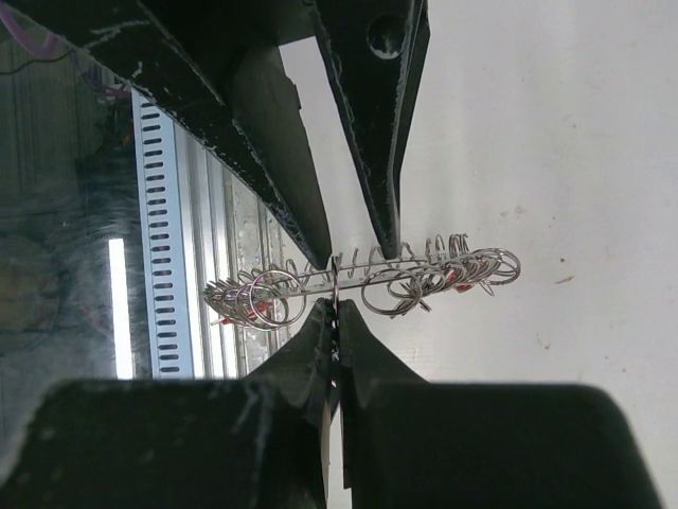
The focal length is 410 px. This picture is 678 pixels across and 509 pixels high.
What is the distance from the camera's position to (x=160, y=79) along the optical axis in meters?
0.088

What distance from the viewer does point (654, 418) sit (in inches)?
12.91

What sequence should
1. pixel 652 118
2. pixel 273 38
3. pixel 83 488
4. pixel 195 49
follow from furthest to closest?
1. pixel 652 118
2. pixel 273 38
3. pixel 195 49
4. pixel 83 488

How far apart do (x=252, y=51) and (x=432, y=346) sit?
287 mm

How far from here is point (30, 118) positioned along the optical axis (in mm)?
386

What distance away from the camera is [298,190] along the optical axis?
12.8 centimetres

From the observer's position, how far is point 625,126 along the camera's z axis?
0.333 metres

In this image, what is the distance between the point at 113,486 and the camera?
2.9cm

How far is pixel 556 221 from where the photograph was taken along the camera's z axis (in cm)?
33.7

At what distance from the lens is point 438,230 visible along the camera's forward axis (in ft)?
1.135

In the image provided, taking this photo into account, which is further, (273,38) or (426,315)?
(426,315)

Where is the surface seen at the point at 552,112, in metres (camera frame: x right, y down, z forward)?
(0.175, -0.119, 0.338)

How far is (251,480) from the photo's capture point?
30mm

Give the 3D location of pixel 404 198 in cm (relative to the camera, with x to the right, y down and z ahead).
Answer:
(5.4, -4.9, 34.9)

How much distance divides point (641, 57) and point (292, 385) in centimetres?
40.8

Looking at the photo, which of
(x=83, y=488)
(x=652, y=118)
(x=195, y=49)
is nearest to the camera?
(x=83, y=488)

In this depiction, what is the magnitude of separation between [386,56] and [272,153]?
0.042m

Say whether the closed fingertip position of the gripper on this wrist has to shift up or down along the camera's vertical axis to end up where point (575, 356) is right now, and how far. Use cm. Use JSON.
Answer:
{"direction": "down", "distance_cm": 6.4}

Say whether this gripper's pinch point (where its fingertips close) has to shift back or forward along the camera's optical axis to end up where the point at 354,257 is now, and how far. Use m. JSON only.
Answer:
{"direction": "forward", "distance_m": 0.202}

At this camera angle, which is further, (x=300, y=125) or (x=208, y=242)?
(x=208, y=242)

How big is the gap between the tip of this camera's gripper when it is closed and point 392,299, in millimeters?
205

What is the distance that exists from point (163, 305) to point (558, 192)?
354 millimetres

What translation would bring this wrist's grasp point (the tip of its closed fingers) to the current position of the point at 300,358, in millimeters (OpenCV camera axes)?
(-7, 4, -60)

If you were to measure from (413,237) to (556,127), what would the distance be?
0.486 ft

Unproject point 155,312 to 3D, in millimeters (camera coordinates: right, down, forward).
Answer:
(-167, 50, 370)

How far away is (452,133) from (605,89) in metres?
0.128

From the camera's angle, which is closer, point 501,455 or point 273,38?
point 501,455
